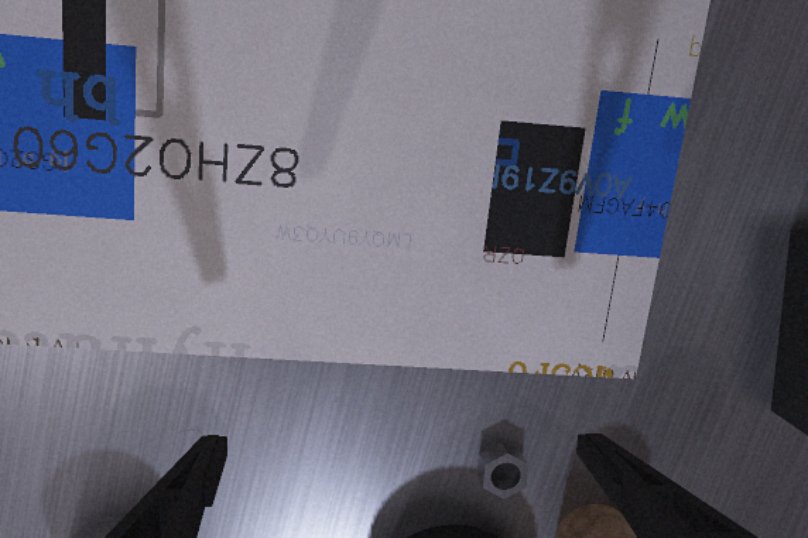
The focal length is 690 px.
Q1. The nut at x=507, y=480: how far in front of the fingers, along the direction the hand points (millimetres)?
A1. 31 mm.

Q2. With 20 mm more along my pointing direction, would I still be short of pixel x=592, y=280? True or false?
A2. True.

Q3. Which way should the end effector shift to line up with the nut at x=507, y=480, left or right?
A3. Right.

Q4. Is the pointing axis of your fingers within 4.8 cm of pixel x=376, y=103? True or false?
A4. False.

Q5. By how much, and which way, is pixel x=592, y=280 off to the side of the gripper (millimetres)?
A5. Right 56 mm.

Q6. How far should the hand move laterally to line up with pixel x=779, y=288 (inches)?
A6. Right 4.4 in.

